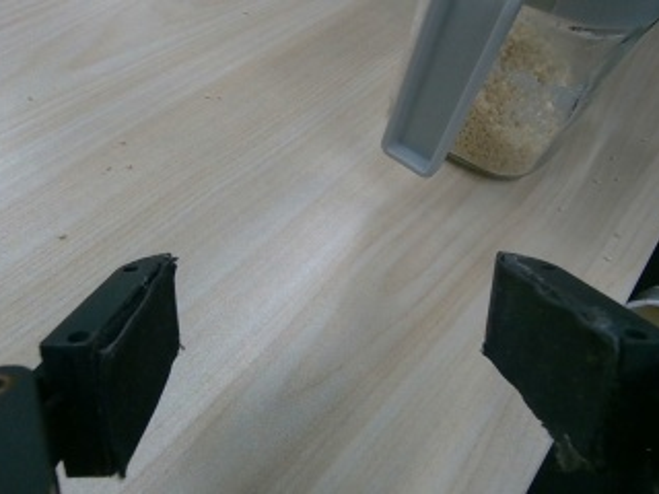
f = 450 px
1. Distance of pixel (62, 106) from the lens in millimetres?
approx. 182 mm
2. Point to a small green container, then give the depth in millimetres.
not visible
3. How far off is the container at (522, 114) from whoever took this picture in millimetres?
approx. 164 mm
